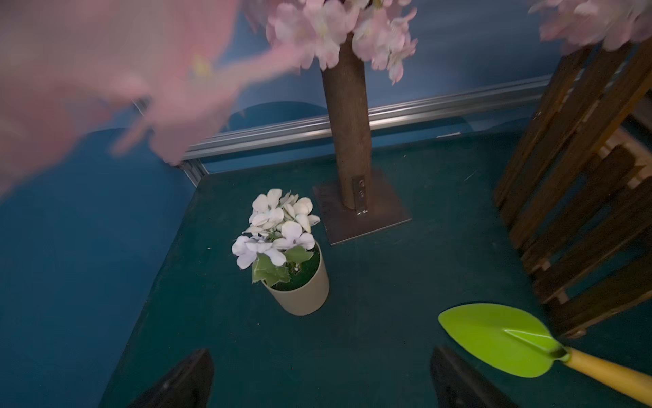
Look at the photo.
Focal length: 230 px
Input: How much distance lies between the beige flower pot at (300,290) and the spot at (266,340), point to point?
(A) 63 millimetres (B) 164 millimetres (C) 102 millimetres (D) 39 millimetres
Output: (C)
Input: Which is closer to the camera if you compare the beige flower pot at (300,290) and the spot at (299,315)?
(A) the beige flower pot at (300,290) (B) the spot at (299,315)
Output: (A)
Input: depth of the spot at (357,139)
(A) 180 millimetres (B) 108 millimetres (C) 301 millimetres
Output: (C)
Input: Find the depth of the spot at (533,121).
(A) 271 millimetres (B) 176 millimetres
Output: (A)
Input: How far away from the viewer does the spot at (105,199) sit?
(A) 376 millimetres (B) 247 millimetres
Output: (A)
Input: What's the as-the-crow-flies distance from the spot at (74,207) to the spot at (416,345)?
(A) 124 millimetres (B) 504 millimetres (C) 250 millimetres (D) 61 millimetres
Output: (B)
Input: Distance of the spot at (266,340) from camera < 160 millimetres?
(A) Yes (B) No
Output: (B)
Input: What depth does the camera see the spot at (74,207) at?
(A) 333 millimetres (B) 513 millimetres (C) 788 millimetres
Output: (A)
